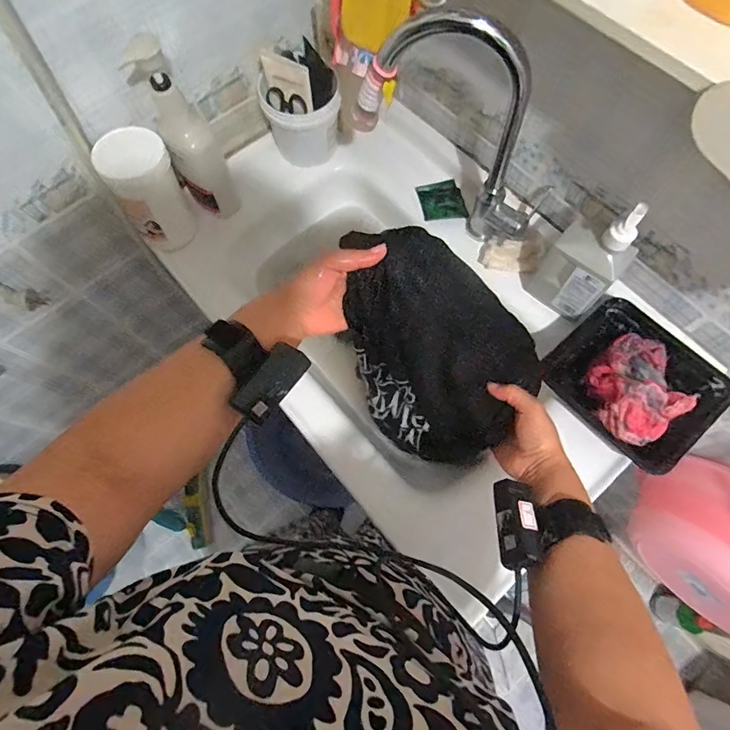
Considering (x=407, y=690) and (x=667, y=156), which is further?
(x=667, y=156)

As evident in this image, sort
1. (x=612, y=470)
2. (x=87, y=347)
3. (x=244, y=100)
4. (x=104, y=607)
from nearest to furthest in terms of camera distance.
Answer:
(x=104, y=607) → (x=612, y=470) → (x=244, y=100) → (x=87, y=347)

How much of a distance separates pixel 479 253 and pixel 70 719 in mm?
688

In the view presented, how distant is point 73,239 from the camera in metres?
0.70

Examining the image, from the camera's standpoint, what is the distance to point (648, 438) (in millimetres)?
546

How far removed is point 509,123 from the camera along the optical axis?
1.702 ft

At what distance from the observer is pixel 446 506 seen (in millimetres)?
585

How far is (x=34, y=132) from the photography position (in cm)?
54.8

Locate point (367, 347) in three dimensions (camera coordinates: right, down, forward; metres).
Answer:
(0.003, -0.019, 0.479)

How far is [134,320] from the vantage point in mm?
913

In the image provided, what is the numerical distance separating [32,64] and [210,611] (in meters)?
0.61

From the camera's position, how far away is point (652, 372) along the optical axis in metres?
0.56

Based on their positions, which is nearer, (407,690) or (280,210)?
(407,690)

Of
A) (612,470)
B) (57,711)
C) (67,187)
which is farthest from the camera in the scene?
(67,187)

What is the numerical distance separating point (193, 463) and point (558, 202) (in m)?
0.61

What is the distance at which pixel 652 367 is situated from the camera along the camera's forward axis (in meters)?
0.57

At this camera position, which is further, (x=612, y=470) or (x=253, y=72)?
(x=253, y=72)

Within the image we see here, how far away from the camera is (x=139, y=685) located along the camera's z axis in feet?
0.61

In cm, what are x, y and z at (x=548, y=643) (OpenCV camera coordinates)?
(13.6, 20.6, 32.2)

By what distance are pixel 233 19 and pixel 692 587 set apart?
3.821 ft

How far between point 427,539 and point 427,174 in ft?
2.06

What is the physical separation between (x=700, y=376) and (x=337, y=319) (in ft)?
1.63

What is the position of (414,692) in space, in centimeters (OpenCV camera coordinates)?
(2.7, 18.0, 23.9)
